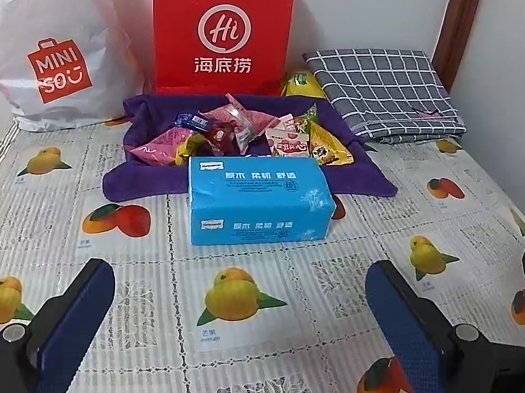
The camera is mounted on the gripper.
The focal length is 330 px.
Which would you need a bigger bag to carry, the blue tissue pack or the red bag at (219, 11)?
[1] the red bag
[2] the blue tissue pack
[1] the red bag

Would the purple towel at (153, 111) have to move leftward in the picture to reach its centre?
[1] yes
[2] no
[2] no

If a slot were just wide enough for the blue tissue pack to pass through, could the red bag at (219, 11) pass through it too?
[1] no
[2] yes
[1] no

